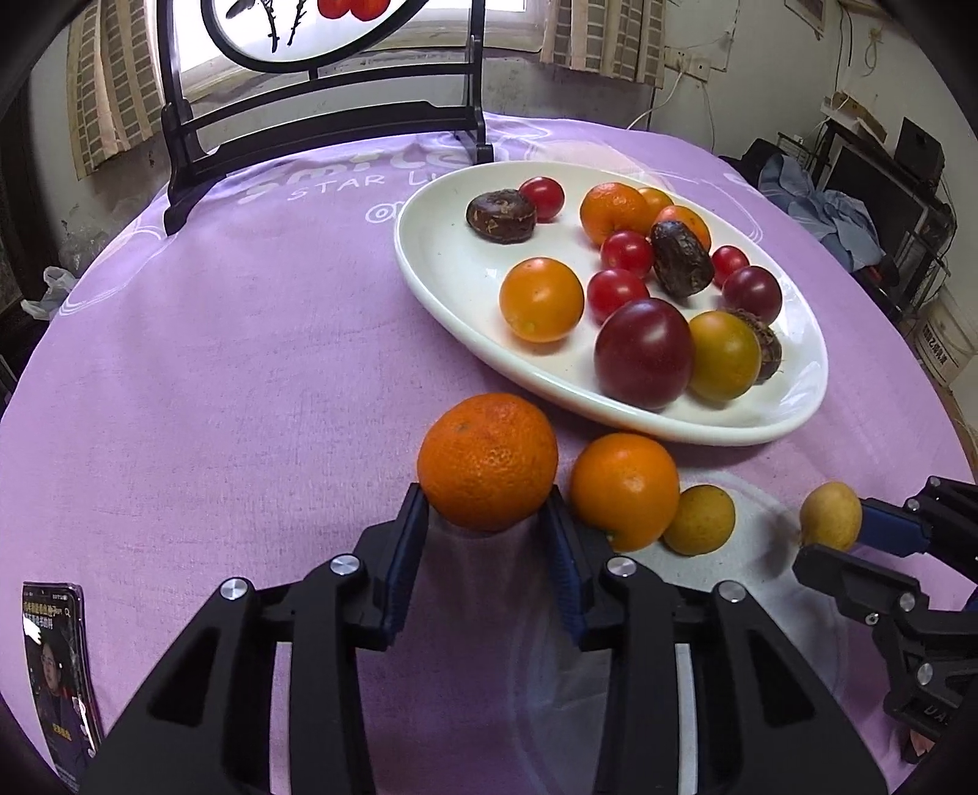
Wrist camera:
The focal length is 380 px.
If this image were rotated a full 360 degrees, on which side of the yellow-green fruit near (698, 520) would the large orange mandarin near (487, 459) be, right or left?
Left

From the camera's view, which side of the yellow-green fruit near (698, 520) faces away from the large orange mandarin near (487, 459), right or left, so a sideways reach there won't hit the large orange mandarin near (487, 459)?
Right

